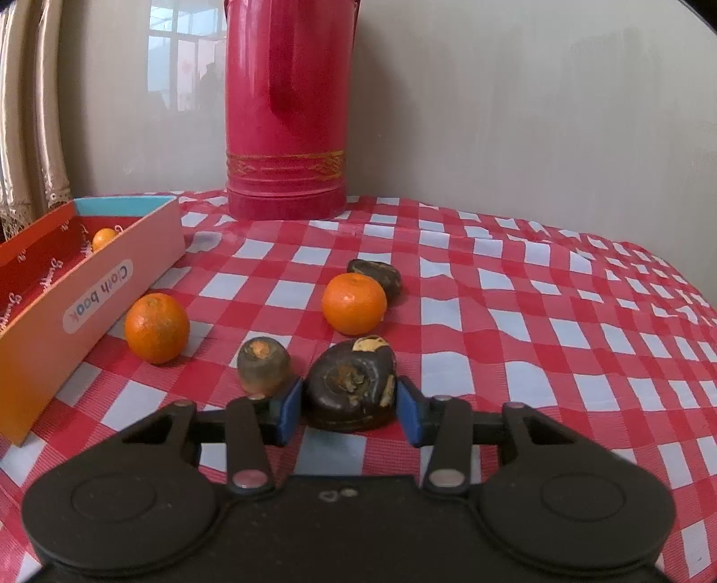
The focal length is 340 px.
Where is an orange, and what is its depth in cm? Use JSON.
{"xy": [157, 327], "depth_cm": 16.4}
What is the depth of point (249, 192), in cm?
33.6
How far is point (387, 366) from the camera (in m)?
0.136
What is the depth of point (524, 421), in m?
0.078
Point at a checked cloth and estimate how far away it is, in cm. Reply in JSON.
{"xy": [559, 323], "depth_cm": 23.2}
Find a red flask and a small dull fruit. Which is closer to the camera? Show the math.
Red flask: pixel (287, 112), depth ≈ 28.4 cm
Small dull fruit: pixel (263, 366), depth ≈ 15.7 cm
Depths: 15.7 < 28.4
Closer: small dull fruit
